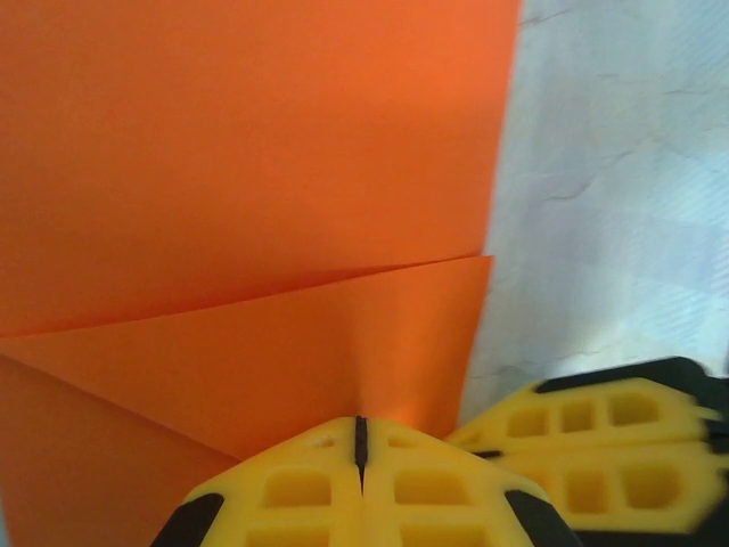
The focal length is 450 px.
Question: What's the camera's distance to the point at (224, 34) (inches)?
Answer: 2.4

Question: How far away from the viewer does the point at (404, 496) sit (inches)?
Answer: 2.8

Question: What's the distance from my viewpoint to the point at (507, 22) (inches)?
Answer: 3.8

